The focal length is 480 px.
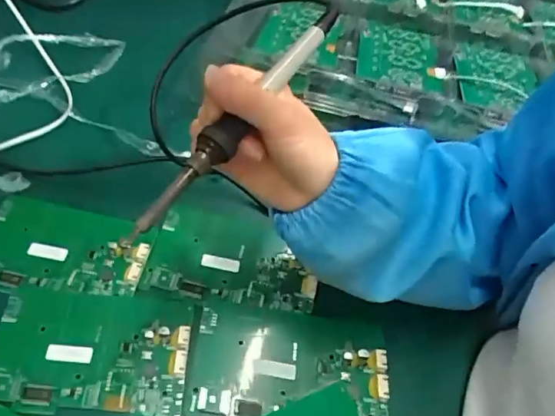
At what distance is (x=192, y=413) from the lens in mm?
311

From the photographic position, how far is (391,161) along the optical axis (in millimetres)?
309

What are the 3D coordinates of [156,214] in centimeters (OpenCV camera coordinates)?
(-6.4, 0.3, 24.9)

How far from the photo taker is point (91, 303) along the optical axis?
343 millimetres

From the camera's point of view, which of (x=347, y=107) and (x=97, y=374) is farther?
(x=347, y=107)

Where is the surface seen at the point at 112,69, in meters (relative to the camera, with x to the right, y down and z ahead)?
(-0.187, -0.157, 0.523)

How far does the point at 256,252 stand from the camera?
1.288 feet

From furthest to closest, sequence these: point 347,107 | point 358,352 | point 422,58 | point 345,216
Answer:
point 422,58 > point 347,107 > point 358,352 > point 345,216

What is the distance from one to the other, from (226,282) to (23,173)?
0.201 m

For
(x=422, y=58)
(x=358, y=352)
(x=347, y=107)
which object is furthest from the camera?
(x=422, y=58)

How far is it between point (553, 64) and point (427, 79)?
18.5 centimetres

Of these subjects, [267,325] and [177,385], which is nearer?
[177,385]

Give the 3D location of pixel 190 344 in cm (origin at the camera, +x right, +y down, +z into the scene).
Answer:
(-6.1, 9.5, 33.4)

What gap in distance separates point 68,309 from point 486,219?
30.3cm

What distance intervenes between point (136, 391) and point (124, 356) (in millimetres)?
25

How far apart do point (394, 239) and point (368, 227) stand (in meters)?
0.021

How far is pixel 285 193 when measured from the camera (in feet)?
1.014

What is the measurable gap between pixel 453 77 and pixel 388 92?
0.072 meters

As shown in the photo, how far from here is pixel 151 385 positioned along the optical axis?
0.316m

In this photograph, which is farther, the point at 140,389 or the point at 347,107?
the point at 347,107

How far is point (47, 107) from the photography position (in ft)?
1.520

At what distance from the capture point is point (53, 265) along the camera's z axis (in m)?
0.360

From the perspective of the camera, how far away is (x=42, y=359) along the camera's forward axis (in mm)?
314
